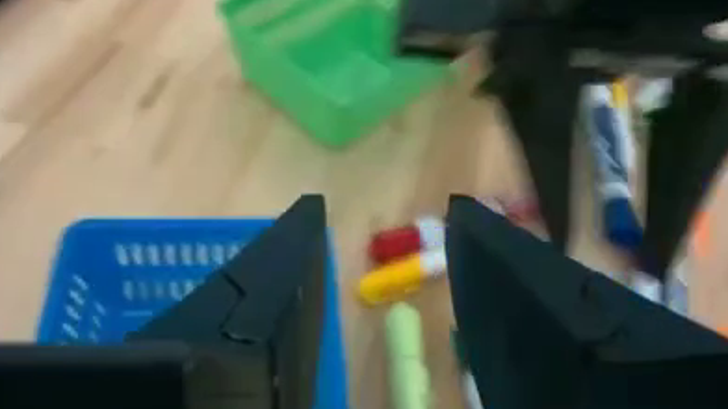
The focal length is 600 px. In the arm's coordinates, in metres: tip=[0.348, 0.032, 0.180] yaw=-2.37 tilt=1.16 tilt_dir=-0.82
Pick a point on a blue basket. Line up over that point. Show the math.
Blue basket: pixel (136, 281)
Where the gripper would land: below the image
Gap right in the image ≈ -0.096 m
Gap up in the image ≈ 0.085 m
Image right, in the arm's axes = (cos(yaw), sin(yaw)) = (cos(-2.37), sin(-2.37)) = (-0.717, -0.697)
Image up, in the arm's axes = (-sin(yaw), cos(yaw)) = (0.697, -0.717)
Move = gap right × image right + gap up × image up = -0.096 × (-0.717, -0.697) + 0.085 × (0.697, -0.717) = (0.128, 0.006) m
Goal = tip + move = (0.348, 0.032) + (0.128, 0.006) = (0.476, 0.038) m
Distance to move = √(0.128² + 0.006²) = 0.128 m
Already lined up (within 0.02 m)? 0.128 ≥ 0.02, so no
